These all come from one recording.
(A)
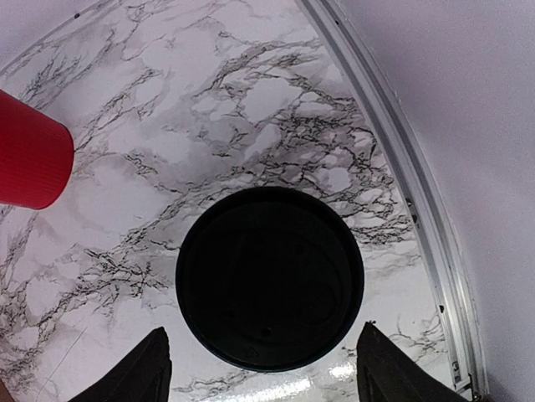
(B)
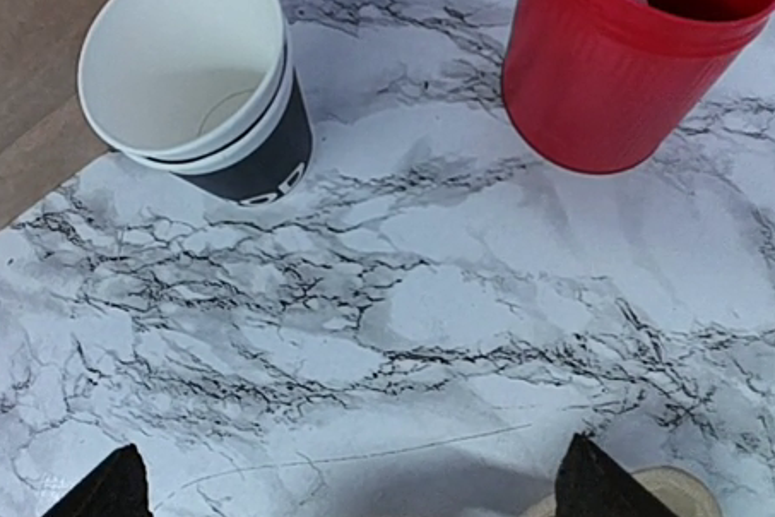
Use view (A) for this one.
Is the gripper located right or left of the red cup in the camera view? Right.
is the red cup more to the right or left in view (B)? Right.
